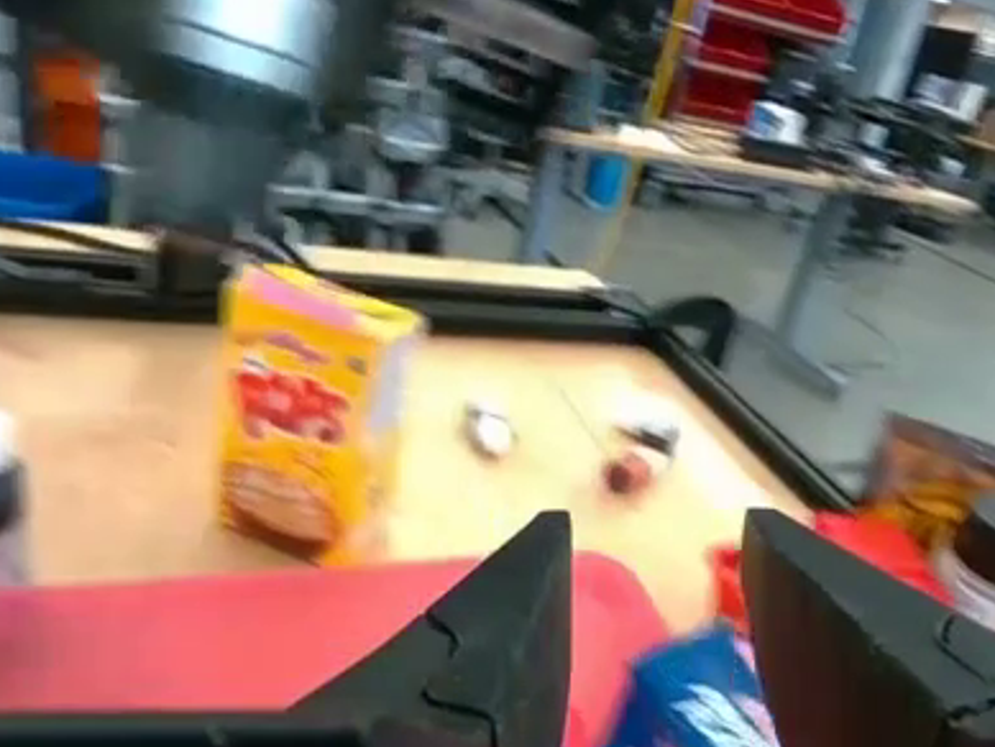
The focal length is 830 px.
Taking min over x of the image's centre point and the yellow carton at <310, 423>, which would be picked, the centre or the object?
A) the centre B) the object

B

Pushing the yellow carton at <310, 423> rightward: does that bring it nearer the image centre?
A) yes B) no

A

Pulling the blue carton at <689, 725> toward the side edge of the photo it's farthest from: right or left?
A) left B) right

A

After a quarter turn to the left, which edge would the blue carton at <689, 725> be closer to, the top or bottom?
A) top B) bottom

A

